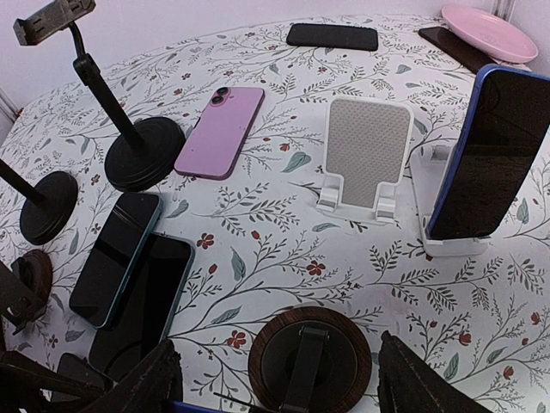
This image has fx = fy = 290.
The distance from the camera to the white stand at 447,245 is 22.1cm.
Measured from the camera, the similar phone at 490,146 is 14.9cm away.
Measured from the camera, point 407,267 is 22.8cm away.
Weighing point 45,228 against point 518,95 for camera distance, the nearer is point 518,95.
